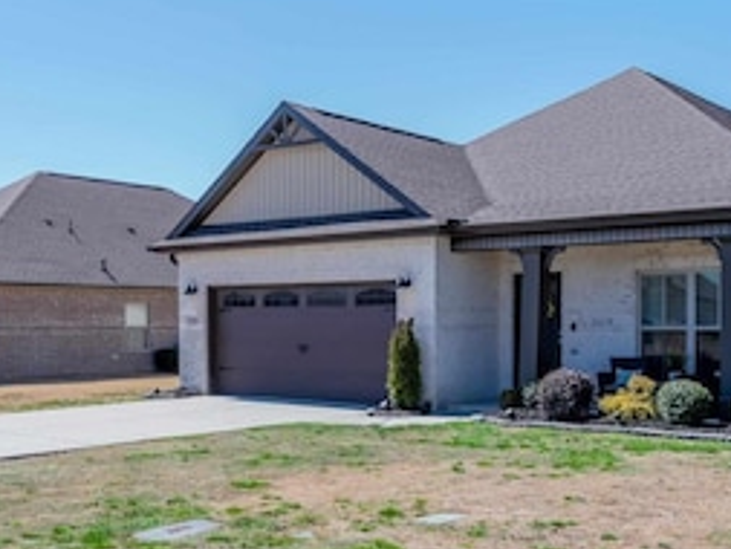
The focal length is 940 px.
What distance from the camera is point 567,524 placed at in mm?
7572

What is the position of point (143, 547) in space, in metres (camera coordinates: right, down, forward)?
(-1.64, 2.06, 7.11)

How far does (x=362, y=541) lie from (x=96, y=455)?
6200 mm

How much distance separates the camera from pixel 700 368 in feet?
49.3

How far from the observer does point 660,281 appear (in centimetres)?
1567

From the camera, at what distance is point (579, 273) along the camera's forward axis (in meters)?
16.5

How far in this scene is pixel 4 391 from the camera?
24.8 meters

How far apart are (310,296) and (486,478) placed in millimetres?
10297

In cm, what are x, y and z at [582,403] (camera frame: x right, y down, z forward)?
(344, 204, 1443)

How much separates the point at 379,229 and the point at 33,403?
28.5 ft

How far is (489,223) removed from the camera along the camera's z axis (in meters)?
16.2

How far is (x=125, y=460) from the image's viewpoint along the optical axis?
11.7 meters

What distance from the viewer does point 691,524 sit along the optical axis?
24.4 ft

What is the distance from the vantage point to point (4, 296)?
94.7 feet

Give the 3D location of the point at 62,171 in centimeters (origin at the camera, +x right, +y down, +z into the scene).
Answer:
(-1038, -344, 3465)

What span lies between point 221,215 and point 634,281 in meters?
9.82

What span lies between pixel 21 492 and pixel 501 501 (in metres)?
4.78

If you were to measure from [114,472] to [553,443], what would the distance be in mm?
5616
